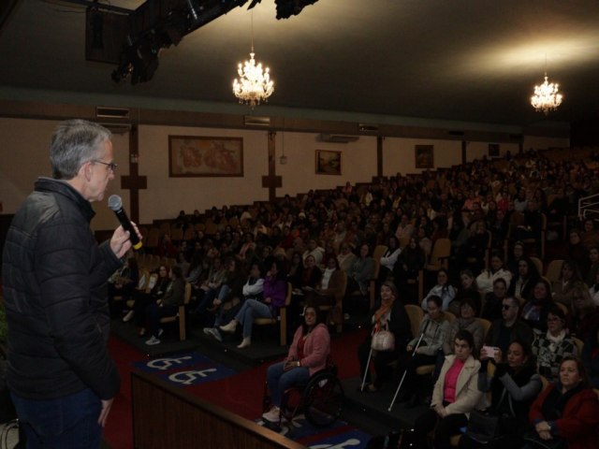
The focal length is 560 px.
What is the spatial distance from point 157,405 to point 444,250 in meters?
6.22

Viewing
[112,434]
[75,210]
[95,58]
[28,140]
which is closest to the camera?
[75,210]

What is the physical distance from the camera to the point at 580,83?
14.0 metres

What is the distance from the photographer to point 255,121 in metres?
15.5

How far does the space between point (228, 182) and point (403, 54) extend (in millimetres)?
7213

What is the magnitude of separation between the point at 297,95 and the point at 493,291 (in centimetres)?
946

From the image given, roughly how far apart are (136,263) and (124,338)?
6.28 ft

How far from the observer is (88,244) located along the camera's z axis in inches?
56.0

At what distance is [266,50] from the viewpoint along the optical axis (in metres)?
9.54

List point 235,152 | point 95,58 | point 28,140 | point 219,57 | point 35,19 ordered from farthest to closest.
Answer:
point 235,152, point 28,140, point 219,57, point 35,19, point 95,58

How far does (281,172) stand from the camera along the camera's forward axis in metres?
16.8

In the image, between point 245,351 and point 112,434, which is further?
point 245,351

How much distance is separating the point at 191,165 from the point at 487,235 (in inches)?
356

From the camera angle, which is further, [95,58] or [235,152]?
[235,152]

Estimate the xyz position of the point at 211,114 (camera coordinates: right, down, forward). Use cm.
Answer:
(-231, -290, 1467)

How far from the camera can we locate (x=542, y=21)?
842cm

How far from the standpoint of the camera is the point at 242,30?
8.29m

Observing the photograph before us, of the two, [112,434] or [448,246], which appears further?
[448,246]

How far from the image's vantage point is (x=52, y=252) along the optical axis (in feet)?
4.42

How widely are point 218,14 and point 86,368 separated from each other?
14.0 ft

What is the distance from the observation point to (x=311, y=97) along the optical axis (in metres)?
14.5

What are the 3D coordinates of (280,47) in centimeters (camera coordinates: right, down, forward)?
(-32, -299, 938)

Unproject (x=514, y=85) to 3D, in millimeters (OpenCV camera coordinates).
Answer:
(5310, -3436, 13766)
